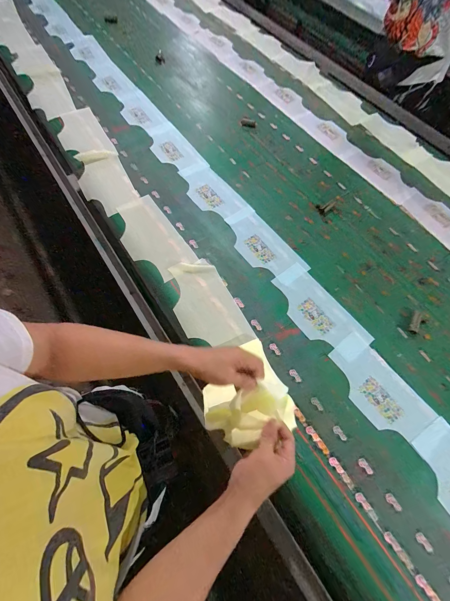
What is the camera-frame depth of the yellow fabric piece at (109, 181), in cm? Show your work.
Edge pixels: (88, 163), (116, 213)
Physical size across the view ~ 18.7 cm
Apparent size = sqrt((116 - 88)**2 + (213 - 163)**2) = 57 px
Focal length ~ 260 px
Depth = focal length * physical size / apparent size = 260 * 18.7 / 57 = 85.3 cm
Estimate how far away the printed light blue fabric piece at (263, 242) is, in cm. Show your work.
Edge pixels: (230, 216), (294, 280)
Physical size across the view ~ 27.4 cm
Apparent size = sqrt((294 - 230)**2 + (280 - 216)**2) = 91 px
Depth = focal length * physical size / apparent size = 260 * 27.4 / 91 = 78.3 cm
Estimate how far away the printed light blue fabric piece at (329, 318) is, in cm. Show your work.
Edge pixels: (277, 275), (358, 355)
Physical size across the view ~ 30.8 cm
Apparent size = sqrt((358 - 277)**2 + (355 - 275)**2) = 114 px
Depth = focal length * physical size / apparent size = 260 * 30.8 / 114 = 70.2 cm
